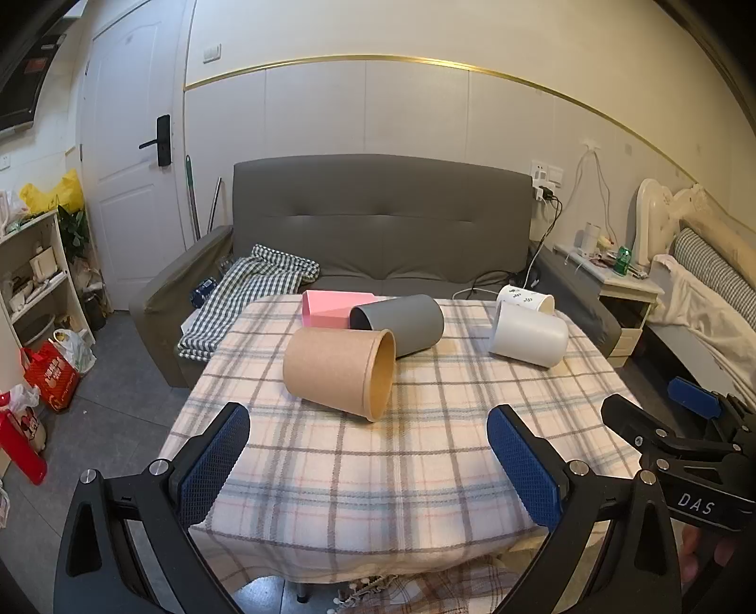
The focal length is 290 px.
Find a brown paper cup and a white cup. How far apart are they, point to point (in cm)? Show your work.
Brown paper cup: pixel (338, 373), depth ≈ 23.8 cm
White cup: pixel (529, 340), depth ≈ 32.5 cm
Gap in the image plane ≈ 22.9 cm
Depth gap = 32.5 − 23.8 = 8.7 cm
Distance = √(gap in the image plane² + depth gap²) = √(22.9² + 8.7²) = 24.5 cm
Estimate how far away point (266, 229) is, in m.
1.007
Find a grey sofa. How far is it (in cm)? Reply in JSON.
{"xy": [378, 227], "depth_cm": 99.4}
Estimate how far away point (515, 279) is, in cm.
101.8
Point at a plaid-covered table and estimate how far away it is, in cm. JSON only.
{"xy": [359, 473], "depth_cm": 22.6}
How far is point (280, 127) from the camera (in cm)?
90.7
